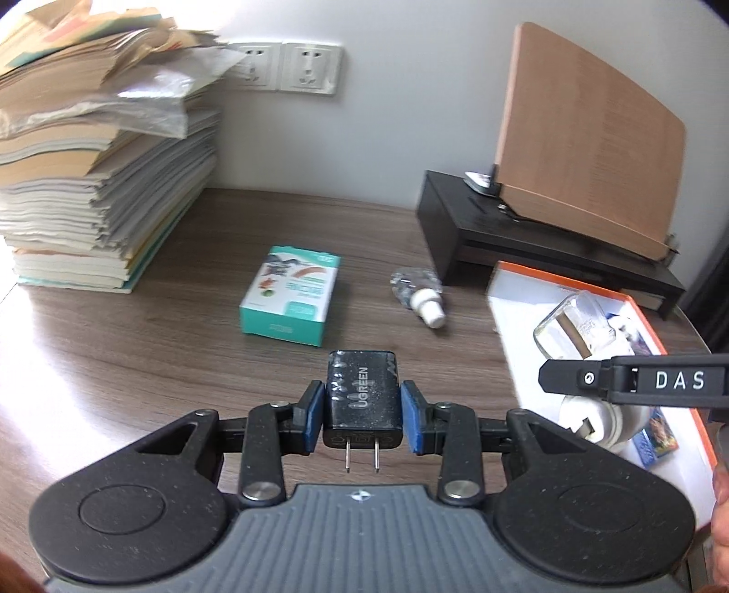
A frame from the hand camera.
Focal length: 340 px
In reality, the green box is 73mm wide.
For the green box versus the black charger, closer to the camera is the black charger.
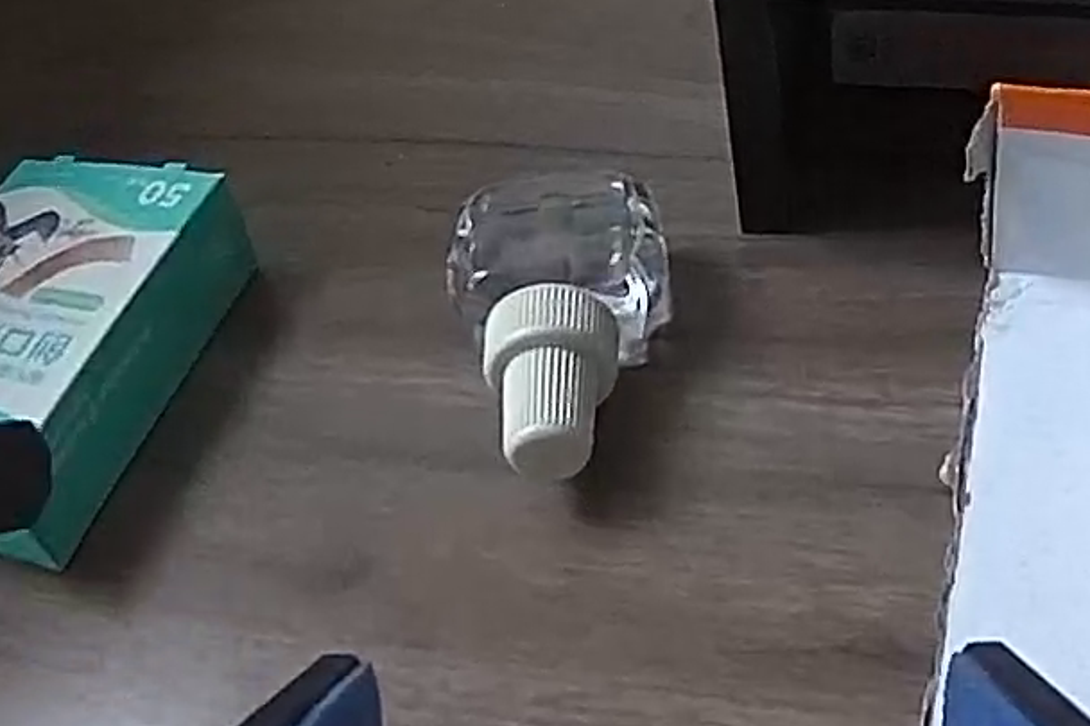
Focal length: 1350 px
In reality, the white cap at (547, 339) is 25mm wide.
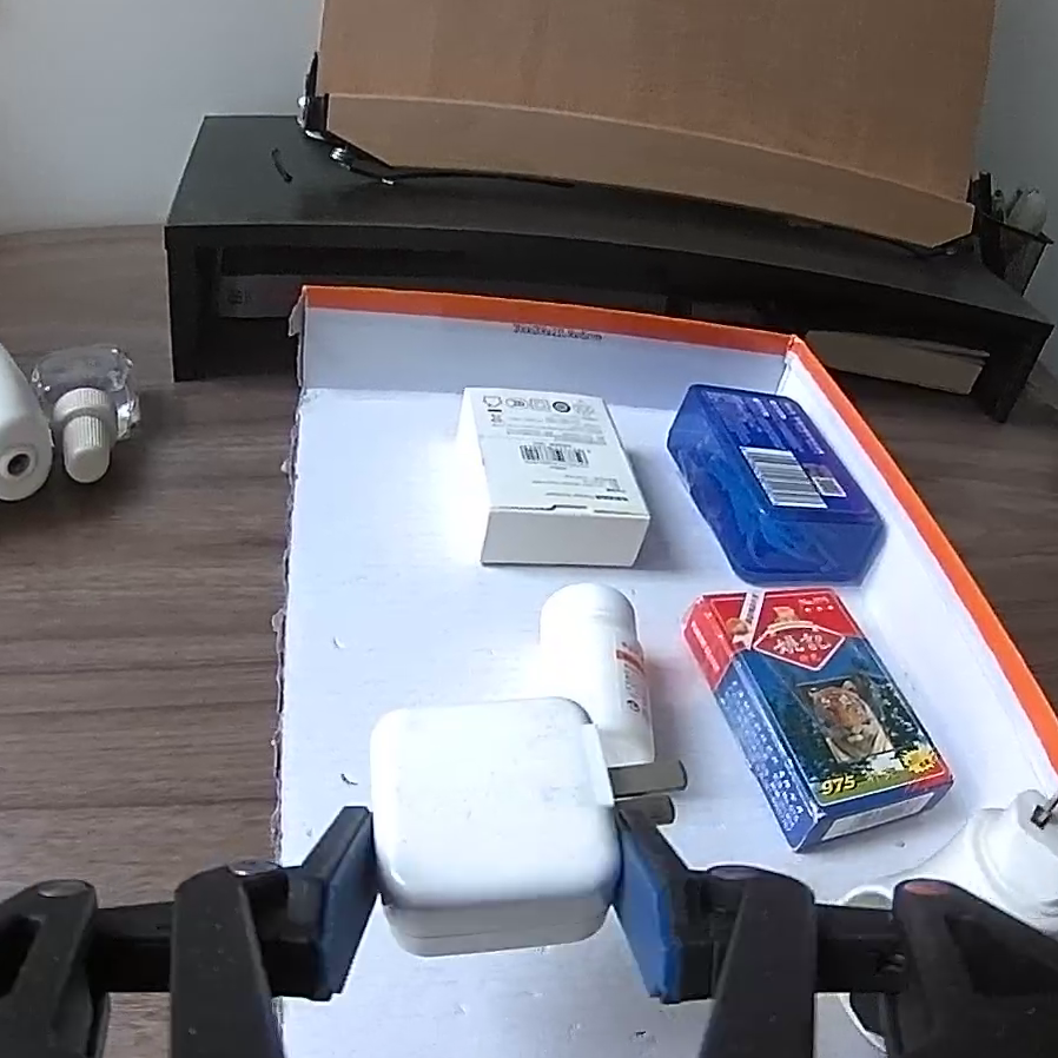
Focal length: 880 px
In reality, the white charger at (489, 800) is 39mm wide.
